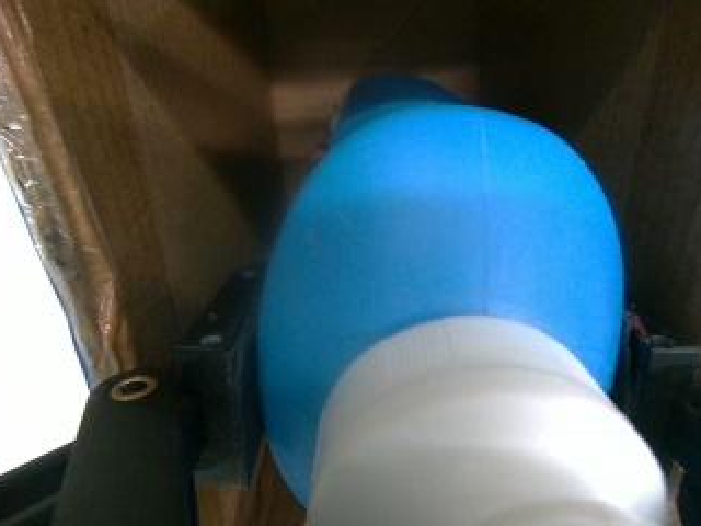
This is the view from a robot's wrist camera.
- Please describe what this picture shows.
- A blue bottle with a white cap is positioned between the dark fingers of a gripper, inside what appears to be a brown cardboard box.
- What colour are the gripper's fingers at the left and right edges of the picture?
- Black or dark grey
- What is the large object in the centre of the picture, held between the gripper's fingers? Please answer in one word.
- Bottle
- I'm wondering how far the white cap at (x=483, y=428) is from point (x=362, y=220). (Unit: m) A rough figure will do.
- A string stretched from point (x=362, y=220) to the white cap at (x=483, y=428) would measure 0.03 meters.
